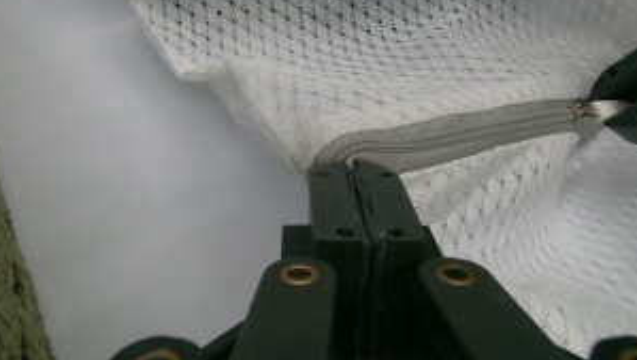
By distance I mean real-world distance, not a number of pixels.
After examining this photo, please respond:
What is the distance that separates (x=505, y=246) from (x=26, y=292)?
0.500 ft

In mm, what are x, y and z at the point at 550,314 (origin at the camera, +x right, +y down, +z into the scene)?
(69, 40, 140)

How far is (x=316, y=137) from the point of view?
0.135 m

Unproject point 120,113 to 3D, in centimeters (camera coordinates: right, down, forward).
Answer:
(-8.5, -2.8, 19.5)

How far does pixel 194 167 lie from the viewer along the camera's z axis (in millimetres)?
181

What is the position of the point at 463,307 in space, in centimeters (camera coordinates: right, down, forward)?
(2.0, 1.8, 6.5)

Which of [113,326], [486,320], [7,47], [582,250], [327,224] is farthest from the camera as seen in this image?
[7,47]

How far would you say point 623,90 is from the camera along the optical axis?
0.157m

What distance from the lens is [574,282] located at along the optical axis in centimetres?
16.5

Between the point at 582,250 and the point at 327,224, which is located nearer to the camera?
the point at 327,224

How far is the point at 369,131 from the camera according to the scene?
0.133m

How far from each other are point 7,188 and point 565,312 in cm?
19.5

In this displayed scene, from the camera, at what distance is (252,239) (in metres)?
0.163

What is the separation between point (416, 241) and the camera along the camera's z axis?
7.9 centimetres

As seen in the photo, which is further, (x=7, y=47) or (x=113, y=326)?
(x=7, y=47)

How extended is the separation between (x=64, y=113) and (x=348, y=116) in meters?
0.128

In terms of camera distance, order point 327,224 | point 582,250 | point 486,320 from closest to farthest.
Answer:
point 486,320 → point 327,224 → point 582,250

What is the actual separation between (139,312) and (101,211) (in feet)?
0.141

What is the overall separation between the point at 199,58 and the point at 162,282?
95 millimetres

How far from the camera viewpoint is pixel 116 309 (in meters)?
0.142

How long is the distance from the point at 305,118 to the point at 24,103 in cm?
13.4

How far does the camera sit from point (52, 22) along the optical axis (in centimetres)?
23.1
